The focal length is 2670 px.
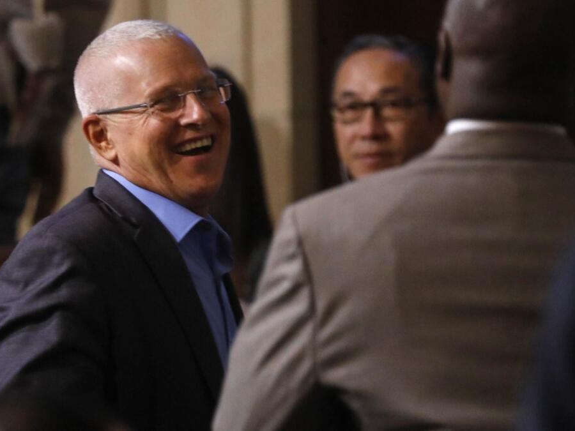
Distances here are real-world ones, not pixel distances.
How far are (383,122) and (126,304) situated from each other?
3.56 meters

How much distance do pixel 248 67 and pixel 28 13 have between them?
116cm

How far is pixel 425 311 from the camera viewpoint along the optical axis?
353 centimetres

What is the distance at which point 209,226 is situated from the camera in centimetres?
566

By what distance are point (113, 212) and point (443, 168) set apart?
1747 mm

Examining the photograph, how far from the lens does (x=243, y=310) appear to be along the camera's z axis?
5.96 m

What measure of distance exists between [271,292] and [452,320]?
30 centimetres

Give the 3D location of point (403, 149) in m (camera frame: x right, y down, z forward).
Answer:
(0.36, -0.21, 8.36)

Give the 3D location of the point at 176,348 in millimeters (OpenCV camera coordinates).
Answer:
(-209, 251, 5018)

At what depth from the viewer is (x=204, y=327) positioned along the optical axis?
203 inches

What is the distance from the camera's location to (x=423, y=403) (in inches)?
138

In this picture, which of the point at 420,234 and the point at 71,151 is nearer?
the point at 420,234

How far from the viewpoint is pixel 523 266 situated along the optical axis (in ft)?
11.6

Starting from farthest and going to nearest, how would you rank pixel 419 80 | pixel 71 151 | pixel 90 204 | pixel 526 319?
pixel 71 151 → pixel 419 80 → pixel 90 204 → pixel 526 319

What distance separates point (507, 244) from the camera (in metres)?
3.56

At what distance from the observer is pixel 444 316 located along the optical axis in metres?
3.52

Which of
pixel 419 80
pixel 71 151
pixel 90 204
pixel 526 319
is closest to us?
pixel 526 319

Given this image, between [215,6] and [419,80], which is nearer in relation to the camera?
[419,80]

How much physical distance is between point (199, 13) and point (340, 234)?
8.47m

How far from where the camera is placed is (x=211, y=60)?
12.0 metres

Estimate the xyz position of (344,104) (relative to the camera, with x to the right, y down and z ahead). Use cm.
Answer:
(18, -36, 863)

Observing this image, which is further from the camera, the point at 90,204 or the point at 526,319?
the point at 90,204

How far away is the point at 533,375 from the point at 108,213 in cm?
304
